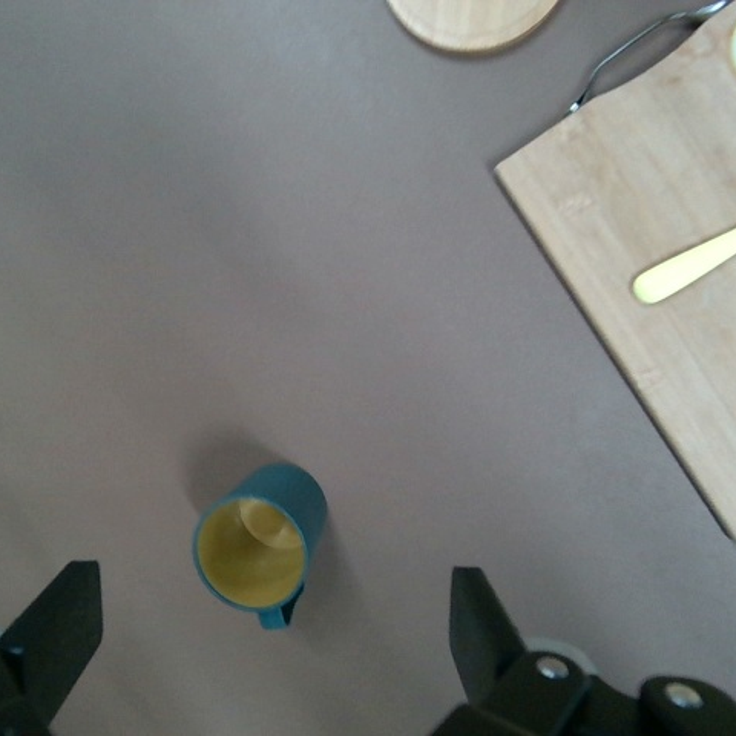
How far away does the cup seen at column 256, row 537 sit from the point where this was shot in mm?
Measured from the camera, the cup seen at column 256, row 537 is 486 millimetres away.
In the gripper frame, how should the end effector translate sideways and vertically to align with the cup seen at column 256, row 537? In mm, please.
To line the gripper up with the cup seen at column 256, row 537 in its own frame, it should move 37 millimetres to the left and 99 millimetres down.
